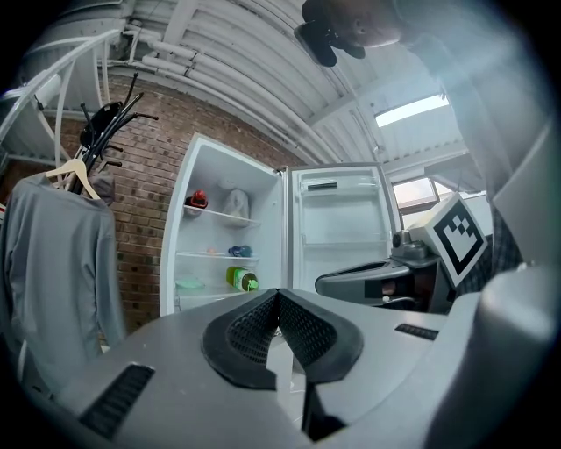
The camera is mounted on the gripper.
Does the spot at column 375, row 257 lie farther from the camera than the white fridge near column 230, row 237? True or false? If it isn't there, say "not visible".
False.

